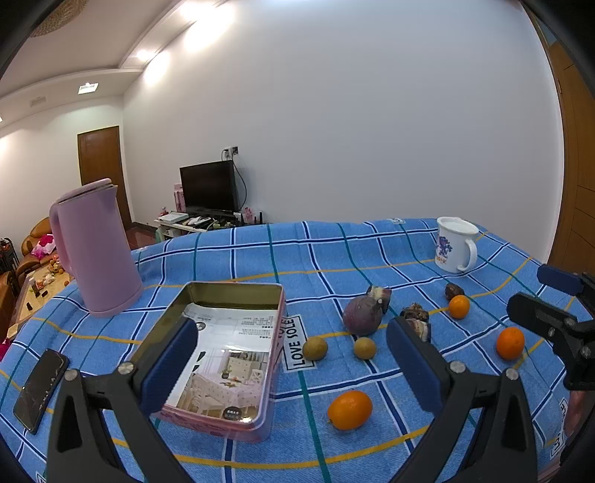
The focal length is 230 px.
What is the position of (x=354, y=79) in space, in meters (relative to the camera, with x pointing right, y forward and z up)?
(0.394, 1.068, 1.090)

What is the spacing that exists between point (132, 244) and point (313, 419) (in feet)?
11.626

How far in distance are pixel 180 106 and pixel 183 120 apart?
21.0 centimetres

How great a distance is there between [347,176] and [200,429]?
1.451 meters

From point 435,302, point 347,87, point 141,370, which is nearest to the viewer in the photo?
point 141,370

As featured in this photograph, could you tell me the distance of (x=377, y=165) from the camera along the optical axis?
4.061 feet

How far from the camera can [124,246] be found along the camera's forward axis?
32.9 cm

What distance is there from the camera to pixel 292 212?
1684mm

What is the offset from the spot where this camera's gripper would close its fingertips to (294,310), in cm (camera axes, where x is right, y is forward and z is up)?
(0.5, 19.4, -4.6)

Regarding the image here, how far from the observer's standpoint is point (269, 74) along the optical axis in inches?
51.81

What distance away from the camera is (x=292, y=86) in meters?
1.281

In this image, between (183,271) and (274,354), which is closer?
(274,354)

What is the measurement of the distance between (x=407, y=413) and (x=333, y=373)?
94mm

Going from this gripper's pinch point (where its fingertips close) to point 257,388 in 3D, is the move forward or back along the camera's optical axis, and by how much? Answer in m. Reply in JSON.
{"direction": "forward", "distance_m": 0.074}

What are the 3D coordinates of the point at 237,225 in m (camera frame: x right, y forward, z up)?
(-0.413, 1.710, 0.224)

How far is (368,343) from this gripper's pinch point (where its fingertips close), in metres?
0.148

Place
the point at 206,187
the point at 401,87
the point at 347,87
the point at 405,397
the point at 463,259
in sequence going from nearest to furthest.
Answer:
the point at 405,397
the point at 463,259
the point at 401,87
the point at 347,87
the point at 206,187

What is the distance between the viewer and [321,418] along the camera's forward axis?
169mm

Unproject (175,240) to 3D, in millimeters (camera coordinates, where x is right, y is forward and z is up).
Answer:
(-256, 456, 30)

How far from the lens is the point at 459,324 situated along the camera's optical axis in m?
0.253

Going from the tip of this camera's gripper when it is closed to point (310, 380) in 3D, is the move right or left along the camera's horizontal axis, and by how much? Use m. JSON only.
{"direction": "right", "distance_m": 0.021}

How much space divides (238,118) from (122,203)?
3.152m

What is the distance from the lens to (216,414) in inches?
6.77

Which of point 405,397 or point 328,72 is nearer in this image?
point 405,397

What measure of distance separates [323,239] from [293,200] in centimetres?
123.0

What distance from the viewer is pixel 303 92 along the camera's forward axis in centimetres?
126.5

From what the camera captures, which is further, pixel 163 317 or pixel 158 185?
pixel 158 185
